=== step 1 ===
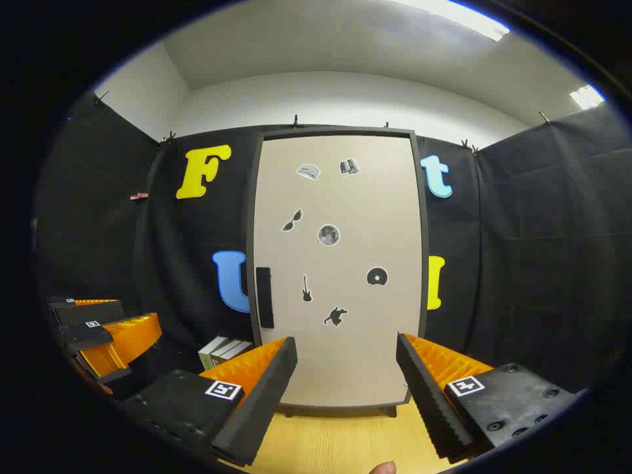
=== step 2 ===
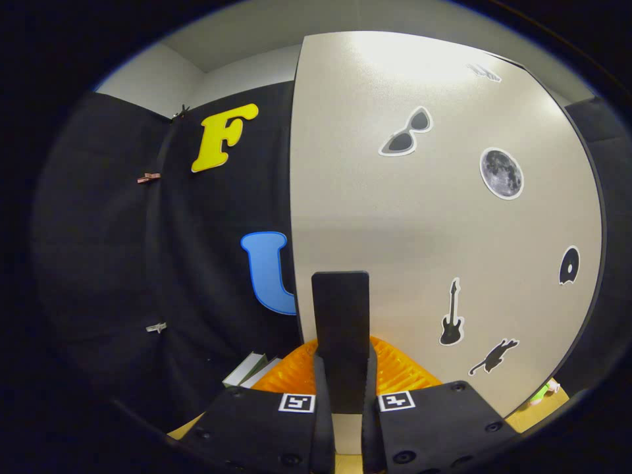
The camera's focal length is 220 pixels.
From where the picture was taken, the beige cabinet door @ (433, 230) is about thirteen centimetres away.
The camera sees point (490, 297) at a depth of twelve centimetres.
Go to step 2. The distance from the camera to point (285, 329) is sixty-nine centimetres.
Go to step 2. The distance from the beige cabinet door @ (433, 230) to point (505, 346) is fifteen centimetres.
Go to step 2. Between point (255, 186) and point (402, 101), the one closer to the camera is point (402, 101).
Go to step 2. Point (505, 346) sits eleven centimetres from the camera.
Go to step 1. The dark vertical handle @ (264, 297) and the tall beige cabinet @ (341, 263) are eighteen centimetres apart.
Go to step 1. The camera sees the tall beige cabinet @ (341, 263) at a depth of forty-two centimetres.
